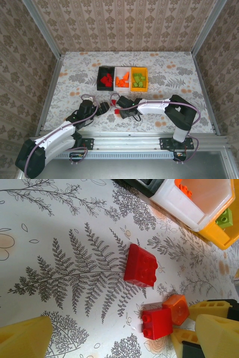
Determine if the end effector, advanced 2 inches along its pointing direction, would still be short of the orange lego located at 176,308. Yep
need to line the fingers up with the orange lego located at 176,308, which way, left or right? Right
